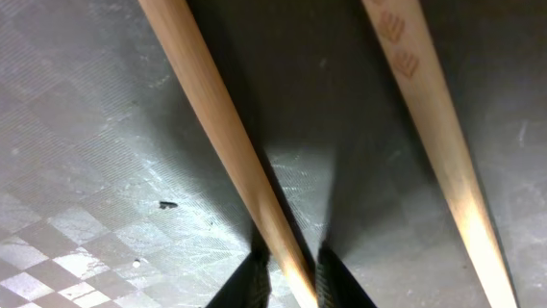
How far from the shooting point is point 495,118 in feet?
0.219

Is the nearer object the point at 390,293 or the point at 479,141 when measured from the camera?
the point at 479,141

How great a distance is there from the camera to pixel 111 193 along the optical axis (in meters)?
0.083

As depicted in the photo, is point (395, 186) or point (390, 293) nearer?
point (395, 186)

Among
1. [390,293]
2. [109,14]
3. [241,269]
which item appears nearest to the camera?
[109,14]

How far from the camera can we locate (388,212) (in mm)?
84

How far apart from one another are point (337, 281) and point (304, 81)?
0.149 feet

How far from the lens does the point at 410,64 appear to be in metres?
0.060

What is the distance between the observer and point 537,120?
2.63 inches

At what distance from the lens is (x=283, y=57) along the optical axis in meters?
0.061

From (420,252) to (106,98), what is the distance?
0.094m

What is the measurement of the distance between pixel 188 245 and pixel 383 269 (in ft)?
0.201

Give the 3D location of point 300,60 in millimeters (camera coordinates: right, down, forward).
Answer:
(5, -18, 61)

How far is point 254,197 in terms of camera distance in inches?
3.10

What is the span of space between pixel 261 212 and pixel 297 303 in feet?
0.151

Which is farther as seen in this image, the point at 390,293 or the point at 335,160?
the point at 390,293

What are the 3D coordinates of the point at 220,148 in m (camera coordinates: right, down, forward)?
(-0.012, -0.001, 0.072)

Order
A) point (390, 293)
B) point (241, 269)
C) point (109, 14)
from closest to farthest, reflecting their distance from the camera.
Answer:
point (109, 14), point (241, 269), point (390, 293)

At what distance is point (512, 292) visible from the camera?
10.3 cm

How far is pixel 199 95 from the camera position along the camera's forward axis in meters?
0.065

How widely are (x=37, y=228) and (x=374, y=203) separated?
0.312 feet

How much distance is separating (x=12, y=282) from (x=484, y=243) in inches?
5.90

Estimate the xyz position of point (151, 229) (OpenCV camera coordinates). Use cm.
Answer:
(-3.5, 2.1, 9.0)
